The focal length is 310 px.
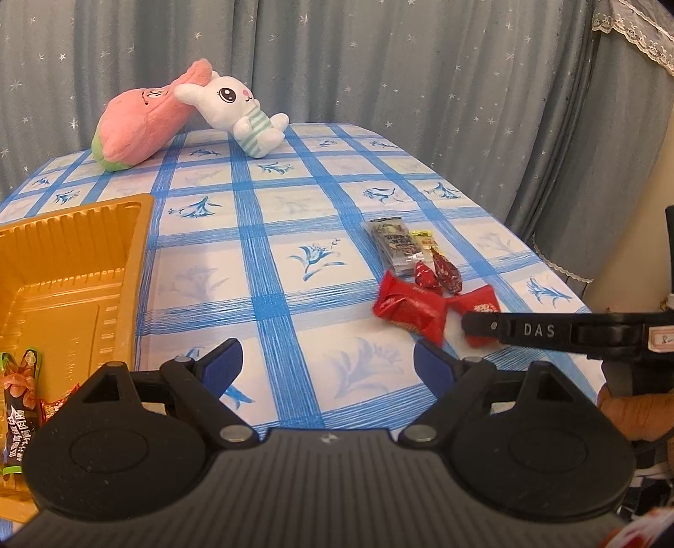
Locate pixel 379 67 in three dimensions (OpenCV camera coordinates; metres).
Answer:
(0.138, -0.539, 0.720)

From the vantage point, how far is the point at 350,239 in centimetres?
33.9

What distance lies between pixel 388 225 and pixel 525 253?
0.200 meters

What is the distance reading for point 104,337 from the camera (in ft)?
0.661

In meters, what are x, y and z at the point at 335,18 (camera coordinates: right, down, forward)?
(0.018, -0.620, 0.604)

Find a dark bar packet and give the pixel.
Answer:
[21, 401]

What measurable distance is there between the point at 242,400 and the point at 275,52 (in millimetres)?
717

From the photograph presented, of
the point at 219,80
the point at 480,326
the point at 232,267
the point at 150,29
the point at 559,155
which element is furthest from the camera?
the point at 559,155

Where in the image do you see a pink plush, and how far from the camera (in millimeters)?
(139, 127), 383 millimeters

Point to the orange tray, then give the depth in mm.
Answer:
(63, 253), 229 mm

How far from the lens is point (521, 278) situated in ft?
1.038

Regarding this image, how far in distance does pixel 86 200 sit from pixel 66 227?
180 mm

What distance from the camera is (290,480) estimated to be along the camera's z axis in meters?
0.047

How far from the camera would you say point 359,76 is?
72.3 cm

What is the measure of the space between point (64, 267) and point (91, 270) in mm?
33

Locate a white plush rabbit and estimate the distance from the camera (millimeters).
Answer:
(240,114), 435 millimeters

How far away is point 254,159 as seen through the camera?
0.491 meters

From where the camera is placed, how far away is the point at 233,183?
413 mm

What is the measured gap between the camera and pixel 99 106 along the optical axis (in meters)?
0.524

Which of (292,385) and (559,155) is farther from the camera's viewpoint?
(559,155)

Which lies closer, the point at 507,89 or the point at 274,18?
the point at 274,18
